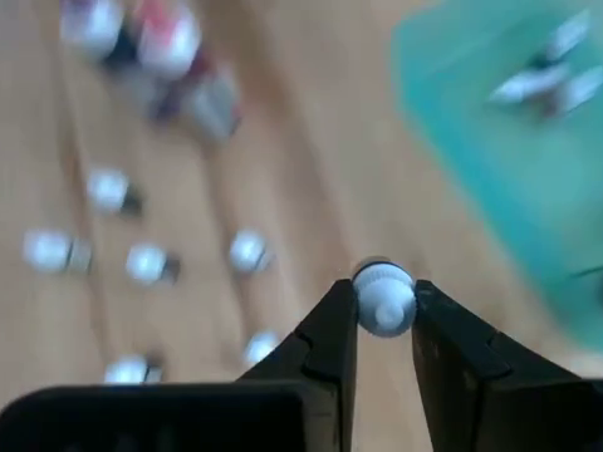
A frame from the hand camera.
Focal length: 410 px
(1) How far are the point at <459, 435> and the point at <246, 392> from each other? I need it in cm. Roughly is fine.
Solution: ~5 cm
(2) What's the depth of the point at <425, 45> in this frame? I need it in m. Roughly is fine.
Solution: ~0.32 m
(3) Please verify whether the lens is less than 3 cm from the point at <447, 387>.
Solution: no
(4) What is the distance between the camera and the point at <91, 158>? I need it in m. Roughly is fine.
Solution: ~0.33 m
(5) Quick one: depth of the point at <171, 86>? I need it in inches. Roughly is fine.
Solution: ~10 in
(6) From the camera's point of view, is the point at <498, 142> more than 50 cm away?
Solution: no
